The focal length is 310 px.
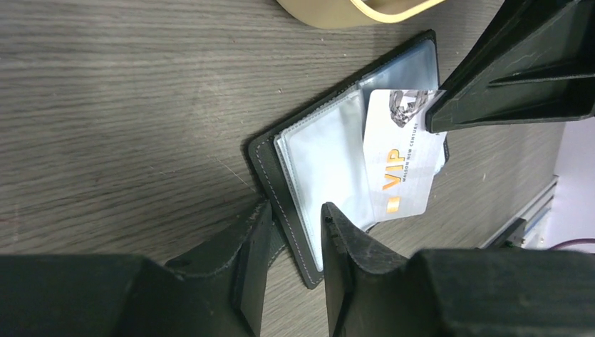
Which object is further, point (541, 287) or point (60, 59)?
point (60, 59)

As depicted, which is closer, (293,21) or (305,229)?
(293,21)

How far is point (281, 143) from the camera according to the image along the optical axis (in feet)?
0.47

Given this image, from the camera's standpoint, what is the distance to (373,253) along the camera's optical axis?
8.2 centimetres

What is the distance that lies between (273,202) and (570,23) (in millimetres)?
164

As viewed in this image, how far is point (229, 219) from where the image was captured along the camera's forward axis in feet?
0.46

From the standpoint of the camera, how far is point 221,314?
0.190 feet

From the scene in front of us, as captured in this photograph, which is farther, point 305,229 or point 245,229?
point 305,229

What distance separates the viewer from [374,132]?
177 mm

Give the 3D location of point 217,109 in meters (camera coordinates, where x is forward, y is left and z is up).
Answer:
(0.125, 0.032, 0.024)

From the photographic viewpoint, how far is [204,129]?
0.12 metres

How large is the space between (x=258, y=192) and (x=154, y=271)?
11.0 centimetres

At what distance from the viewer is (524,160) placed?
42.9cm

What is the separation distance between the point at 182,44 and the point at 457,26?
0.21 metres

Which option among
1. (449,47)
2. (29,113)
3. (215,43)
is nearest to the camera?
(29,113)

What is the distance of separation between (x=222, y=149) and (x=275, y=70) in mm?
43

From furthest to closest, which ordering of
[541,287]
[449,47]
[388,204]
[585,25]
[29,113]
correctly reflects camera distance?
1. [449,47]
2. [388,204]
3. [585,25]
4. [29,113]
5. [541,287]

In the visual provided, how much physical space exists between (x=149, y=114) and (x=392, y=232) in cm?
19.2

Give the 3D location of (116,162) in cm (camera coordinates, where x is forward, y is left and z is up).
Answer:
(10.6, 6.3, 0.2)

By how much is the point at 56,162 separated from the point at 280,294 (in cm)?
12.5

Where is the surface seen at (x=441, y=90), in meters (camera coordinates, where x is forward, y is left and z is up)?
(0.168, -0.079, 0.043)

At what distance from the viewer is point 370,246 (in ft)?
0.29

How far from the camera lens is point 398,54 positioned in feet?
0.61
